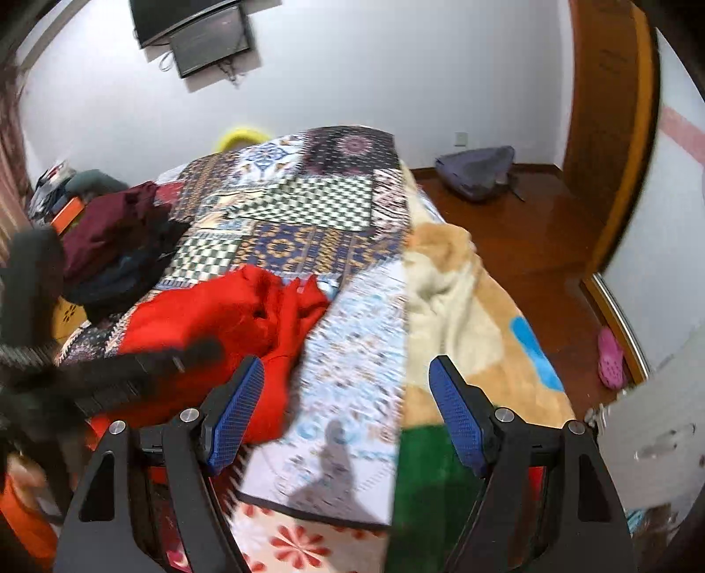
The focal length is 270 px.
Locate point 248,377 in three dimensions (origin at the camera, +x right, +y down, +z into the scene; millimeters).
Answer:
(-37, 33, 98)

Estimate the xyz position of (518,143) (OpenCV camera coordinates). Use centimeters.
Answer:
(116.7, -100.0, 132.3)

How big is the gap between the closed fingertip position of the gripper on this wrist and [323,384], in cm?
8.9

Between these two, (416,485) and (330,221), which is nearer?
(416,485)

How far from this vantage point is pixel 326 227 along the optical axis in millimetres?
457

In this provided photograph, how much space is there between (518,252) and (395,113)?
95.3 cm

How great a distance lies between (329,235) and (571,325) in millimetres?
969

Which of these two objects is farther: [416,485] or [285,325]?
[285,325]

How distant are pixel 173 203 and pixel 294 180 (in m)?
0.340

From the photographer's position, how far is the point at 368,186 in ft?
1.822

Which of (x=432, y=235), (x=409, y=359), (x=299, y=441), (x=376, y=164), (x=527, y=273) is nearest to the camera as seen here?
(x=299, y=441)

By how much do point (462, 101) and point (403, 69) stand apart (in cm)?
39.3

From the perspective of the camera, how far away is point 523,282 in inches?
36.27

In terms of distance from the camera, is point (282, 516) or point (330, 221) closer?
point (282, 516)

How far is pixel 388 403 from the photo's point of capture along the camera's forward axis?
7.08 inches

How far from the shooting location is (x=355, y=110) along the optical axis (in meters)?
1.193

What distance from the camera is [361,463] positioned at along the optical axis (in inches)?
5.92

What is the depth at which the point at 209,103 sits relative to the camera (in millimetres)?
1035

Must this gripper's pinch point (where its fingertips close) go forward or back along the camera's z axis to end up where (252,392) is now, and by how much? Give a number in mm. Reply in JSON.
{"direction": "back", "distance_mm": 28}

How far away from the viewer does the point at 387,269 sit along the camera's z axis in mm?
304

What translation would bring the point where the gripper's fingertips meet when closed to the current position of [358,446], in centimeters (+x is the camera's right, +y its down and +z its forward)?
(0.8, 6.6, 3.0)

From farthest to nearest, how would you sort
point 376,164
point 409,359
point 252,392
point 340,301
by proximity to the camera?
point 376,164 > point 340,301 > point 409,359 > point 252,392

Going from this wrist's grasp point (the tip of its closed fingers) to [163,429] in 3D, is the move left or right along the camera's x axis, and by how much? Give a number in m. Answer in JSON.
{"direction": "left", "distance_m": 0.059}

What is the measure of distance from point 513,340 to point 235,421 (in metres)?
0.268

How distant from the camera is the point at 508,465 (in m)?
0.051

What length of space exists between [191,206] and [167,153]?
1.071m

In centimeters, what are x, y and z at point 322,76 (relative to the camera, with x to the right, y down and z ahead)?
(-10.6, -107.9, 102.7)
